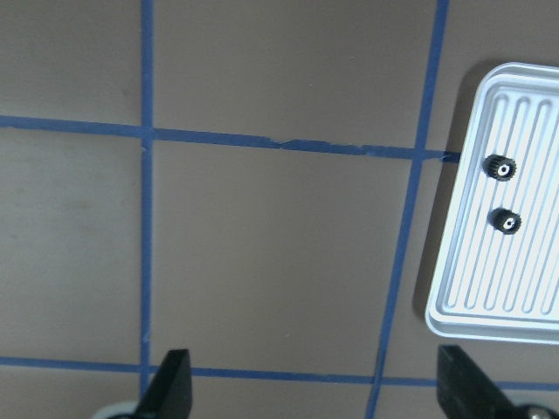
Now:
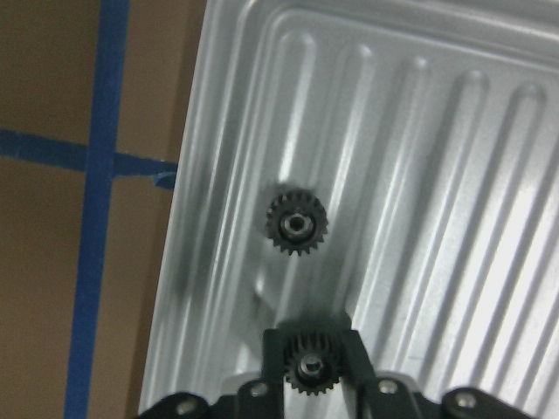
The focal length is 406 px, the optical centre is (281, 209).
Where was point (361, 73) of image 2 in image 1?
[524, 108]
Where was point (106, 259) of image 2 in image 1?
[418, 194]
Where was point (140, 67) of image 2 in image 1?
[437, 114]
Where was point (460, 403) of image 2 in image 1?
on the gripper
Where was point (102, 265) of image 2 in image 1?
[416, 197]
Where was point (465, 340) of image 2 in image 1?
out of view
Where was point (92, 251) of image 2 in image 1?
[412, 192]
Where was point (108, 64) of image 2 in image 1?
[424, 114]
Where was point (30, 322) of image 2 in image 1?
[383, 226]
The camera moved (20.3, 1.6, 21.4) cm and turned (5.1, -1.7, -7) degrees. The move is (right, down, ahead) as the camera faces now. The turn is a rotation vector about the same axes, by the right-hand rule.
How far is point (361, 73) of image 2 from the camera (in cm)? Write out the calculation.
Same point in image 1: (524, 108)
Lens distortion: small
With the camera's turn undone = (524, 108) rotated by (-5.1, 1.7, 7) degrees = (545, 175)
Shift in x = 545 − 361 = 184 px
Pixels from centre = 545 − 281 = 264 px
Depth = (focal length × move right − pixels from centre × move ahead) ÷ shift = (406 × 20.3 − 264 × 21.4) ÷ 184 = (8241.8 − 5649.6) ÷ 184 = 2592.2 ÷ 184 = 14.1 cm
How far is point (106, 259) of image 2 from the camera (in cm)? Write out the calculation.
Same point in image 1: (418, 194)
Lens distortion: small
With the camera's turn undone = (418, 194) rotated by (-5.1, 1.7, 7) degrees = (431, 248)
Shift in x = 431 − 106 = 325 px
Pixels from centre = 431 − 281 = 150 px
Depth = (focal length × move right − pixels from centre × move ahead) ÷ shift = (406 × 20.3 − 150 × 21.4) ÷ 325 = (8241.8 − 3210) ÷ 325 = 5031.8 ÷ 325 = 15.5 cm
